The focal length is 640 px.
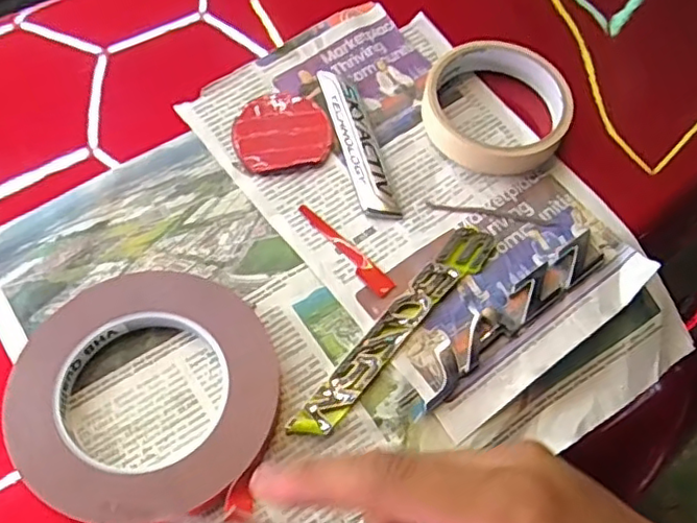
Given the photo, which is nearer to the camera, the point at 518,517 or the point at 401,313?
the point at 518,517

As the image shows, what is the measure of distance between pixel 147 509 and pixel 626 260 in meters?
0.28

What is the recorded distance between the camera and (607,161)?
5.084 feet

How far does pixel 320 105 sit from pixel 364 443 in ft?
0.68

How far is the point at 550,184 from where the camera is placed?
382 mm

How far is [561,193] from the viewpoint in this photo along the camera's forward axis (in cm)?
37.8

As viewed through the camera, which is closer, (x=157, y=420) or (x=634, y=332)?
(x=157, y=420)

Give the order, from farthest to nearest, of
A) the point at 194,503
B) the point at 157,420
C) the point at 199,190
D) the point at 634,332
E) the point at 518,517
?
the point at 199,190 > the point at 634,332 > the point at 157,420 > the point at 194,503 > the point at 518,517

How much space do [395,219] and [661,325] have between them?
0.16 meters

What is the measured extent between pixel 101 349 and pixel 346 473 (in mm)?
181

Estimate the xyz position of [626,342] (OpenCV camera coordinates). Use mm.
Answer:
(152, 45, 342)

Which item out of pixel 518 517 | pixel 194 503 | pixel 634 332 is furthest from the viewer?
pixel 634 332

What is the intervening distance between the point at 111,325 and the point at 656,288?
0.30 metres

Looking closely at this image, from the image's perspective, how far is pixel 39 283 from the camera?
1.137 ft

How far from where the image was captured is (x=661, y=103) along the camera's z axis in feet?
3.99

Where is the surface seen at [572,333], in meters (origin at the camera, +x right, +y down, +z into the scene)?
(0.119, 0.038, 0.332)

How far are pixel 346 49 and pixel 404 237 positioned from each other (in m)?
0.14

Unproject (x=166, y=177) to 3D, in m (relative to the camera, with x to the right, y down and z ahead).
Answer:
(-0.105, -0.047, 0.380)

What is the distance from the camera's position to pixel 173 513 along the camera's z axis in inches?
11.07

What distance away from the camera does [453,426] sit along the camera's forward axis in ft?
1.01

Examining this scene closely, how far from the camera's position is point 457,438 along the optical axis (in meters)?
0.31

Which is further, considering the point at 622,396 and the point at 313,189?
the point at 313,189

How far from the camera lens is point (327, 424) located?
30.4 cm
